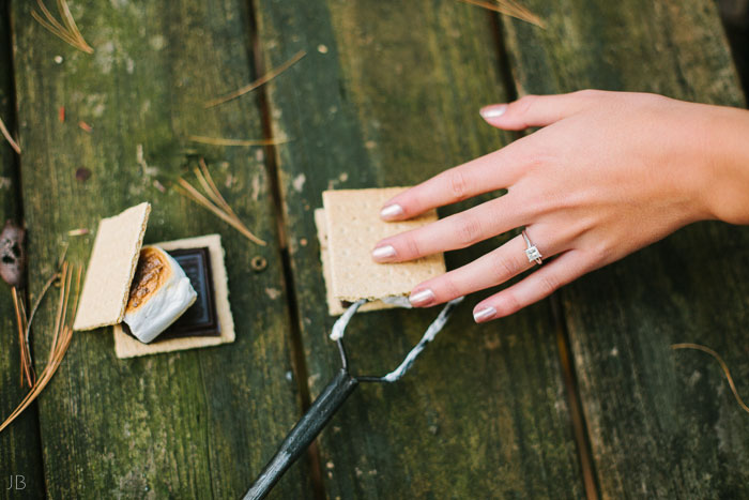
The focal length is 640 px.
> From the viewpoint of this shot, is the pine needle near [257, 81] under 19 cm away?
no
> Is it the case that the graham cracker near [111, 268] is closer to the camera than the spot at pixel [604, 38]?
yes
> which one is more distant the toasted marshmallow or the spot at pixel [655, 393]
the spot at pixel [655, 393]
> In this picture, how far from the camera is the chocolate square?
34.8 cm
